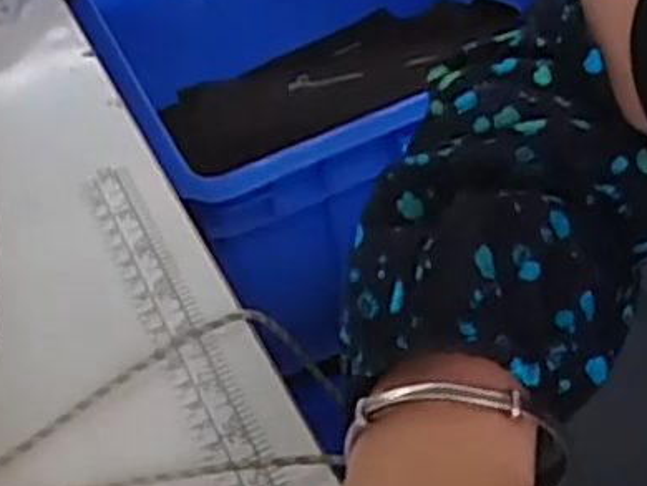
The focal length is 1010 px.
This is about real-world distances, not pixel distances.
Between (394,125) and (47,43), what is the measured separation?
0.607 ft

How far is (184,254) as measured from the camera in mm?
419

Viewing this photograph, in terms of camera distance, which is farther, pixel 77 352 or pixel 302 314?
pixel 302 314

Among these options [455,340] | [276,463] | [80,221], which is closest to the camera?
[455,340]

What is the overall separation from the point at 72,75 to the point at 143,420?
19.9 cm

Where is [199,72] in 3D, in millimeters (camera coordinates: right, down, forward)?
(-130, -180, 1105)

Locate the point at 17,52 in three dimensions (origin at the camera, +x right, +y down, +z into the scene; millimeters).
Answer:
(-149, -92, 516)

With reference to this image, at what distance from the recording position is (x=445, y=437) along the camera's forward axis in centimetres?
27.0

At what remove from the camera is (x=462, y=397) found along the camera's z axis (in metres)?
0.28

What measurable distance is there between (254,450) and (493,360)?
4.40 inches

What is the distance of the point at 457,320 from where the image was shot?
29.1 centimetres

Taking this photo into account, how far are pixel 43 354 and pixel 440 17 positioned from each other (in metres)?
0.58

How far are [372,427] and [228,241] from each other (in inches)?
11.97

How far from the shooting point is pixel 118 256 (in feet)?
1.40

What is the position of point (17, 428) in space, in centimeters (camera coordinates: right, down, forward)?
(-11.0, 6.7, 37.0)

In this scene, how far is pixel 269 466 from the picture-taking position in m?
0.35

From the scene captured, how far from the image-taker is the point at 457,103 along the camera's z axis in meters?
0.36

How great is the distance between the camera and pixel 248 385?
377 millimetres

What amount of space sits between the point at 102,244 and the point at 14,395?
0.08 metres

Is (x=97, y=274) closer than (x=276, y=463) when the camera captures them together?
No

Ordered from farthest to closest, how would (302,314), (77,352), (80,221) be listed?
(302,314) > (80,221) > (77,352)

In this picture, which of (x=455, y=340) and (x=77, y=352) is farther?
(x=77, y=352)

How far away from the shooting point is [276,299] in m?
0.62
